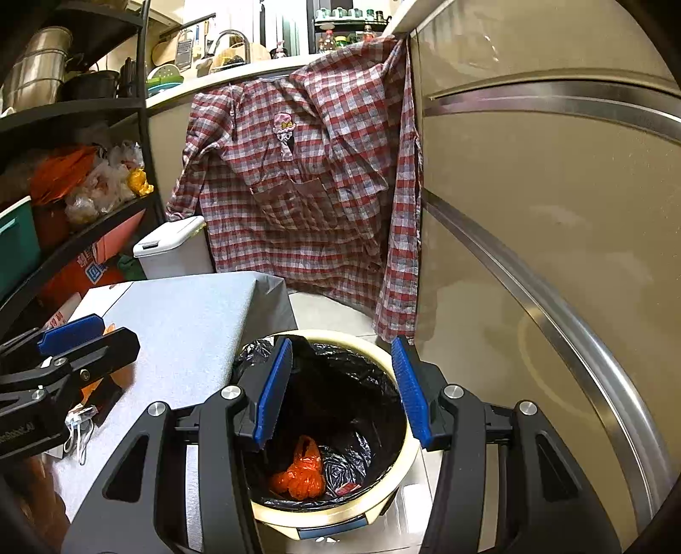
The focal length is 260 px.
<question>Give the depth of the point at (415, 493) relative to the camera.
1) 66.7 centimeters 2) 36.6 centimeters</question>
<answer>2) 36.6 centimeters</answer>
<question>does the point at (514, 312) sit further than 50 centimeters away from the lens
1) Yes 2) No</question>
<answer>2) No</answer>
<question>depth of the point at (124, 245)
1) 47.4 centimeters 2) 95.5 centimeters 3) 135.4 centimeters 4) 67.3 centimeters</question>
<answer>4) 67.3 centimeters</answer>
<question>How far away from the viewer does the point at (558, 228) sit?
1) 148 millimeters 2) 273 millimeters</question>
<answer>1) 148 millimeters</answer>
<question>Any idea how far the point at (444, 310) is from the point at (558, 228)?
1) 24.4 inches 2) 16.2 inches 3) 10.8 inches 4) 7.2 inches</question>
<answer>3) 10.8 inches</answer>
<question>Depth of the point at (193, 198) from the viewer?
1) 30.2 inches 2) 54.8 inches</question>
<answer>1) 30.2 inches</answer>
